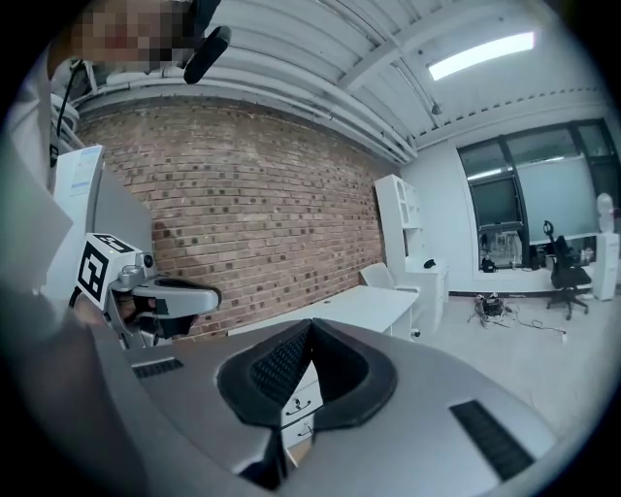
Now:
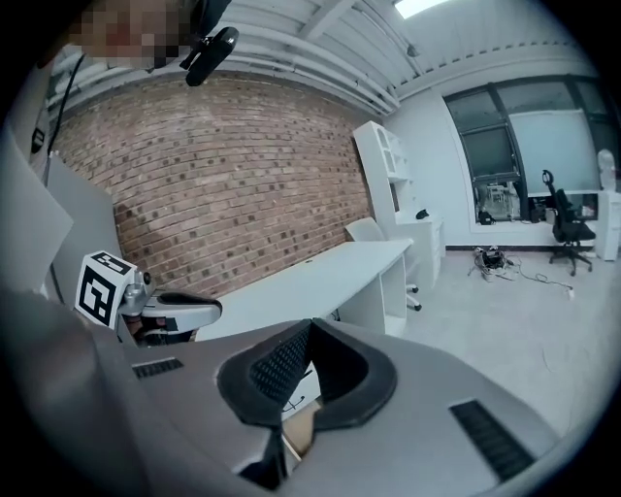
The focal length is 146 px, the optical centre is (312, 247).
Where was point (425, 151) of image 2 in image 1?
[436, 201]
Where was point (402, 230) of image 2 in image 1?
[410, 277]
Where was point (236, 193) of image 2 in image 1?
[272, 233]
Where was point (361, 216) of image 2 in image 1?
[374, 261]
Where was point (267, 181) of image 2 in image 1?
[300, 225]
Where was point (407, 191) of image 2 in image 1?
[417, 238]
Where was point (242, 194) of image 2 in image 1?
[277, 235]
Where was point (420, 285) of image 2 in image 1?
[422, 330]
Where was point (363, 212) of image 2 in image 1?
[376, 257]
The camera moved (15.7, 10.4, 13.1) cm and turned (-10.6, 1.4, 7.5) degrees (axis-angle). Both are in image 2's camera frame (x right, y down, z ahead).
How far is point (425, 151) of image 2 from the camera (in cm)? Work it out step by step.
In image 1: (436, 201)
Lens distortion: too large to triangulate
Depth ≈ 177.0 cm
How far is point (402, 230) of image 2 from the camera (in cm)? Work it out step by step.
In image 1: (410, 277)
Lens distortion: too large to triangulate
Depth ≈ 142.1 cm
